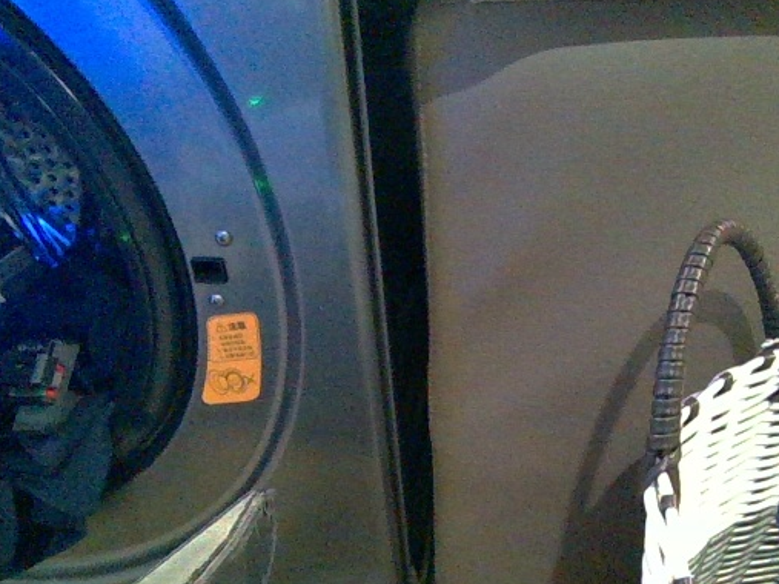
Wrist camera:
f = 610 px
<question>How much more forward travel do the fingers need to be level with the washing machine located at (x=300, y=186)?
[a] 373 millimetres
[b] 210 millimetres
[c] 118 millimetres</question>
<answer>[b] 210 millimetres</answer>
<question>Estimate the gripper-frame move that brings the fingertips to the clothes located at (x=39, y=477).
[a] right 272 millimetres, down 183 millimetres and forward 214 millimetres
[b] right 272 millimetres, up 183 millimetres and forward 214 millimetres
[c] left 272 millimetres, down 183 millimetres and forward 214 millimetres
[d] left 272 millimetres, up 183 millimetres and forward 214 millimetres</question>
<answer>[c] left 272 millimetres, down 183 millimetres and forward 214 millimetres</answer>
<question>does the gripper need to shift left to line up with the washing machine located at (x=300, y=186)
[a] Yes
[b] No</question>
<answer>[a] Yes</answer>
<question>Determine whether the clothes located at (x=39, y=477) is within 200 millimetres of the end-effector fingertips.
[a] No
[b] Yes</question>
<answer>[a] No</answer>
